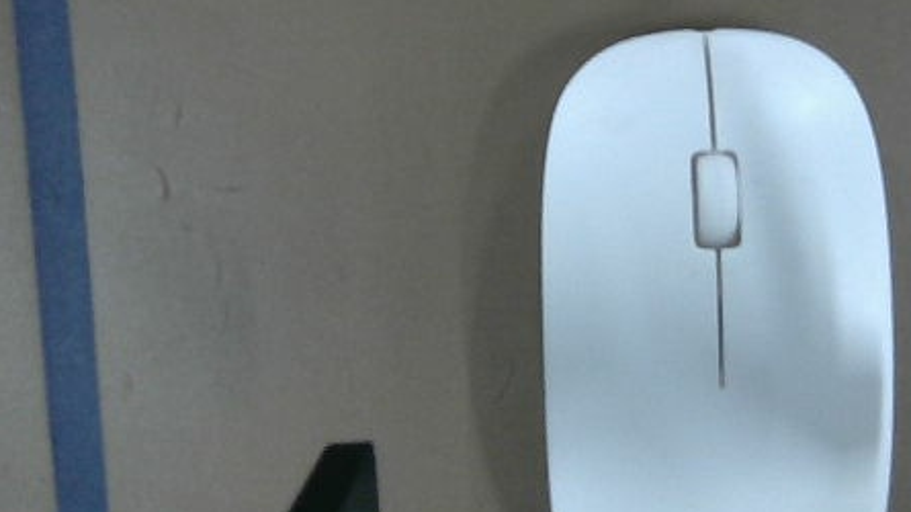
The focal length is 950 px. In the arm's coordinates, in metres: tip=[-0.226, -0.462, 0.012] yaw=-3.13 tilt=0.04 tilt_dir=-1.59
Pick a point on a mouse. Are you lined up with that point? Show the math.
Mouse: pixel (719, 324)
Spot straight below the gripper: (660, 460)
Offset right in the image ≈ 0.009 m
Offset up in the image ≈ 0.025 m
Image right, in the arm's axes = (cos(yaw), sin(yaw)) = (cos(-3.13), sin(-3.13)) = (-1.000, -0.012)
Image up, in the arm's axes = (-sin(yaw), cos(yaw)) = (0.012, -1.000)
Move = offset right * image right + offset up * image up = 0.009 * (-1.000, -0.012) + 0.025 * (0.012, -1.000) = (-0.009, -0.025) m
Target = tip + move = (-0.226, -0.462) + (-0.009, -0.025) = (-0.235, -0.487) m
Length of the move = sqrt((-0.009)^2 + (-0.025)^2) = 0.027 m
Lined up (within 0.02 m)? 0.027 >= 0.02, so no
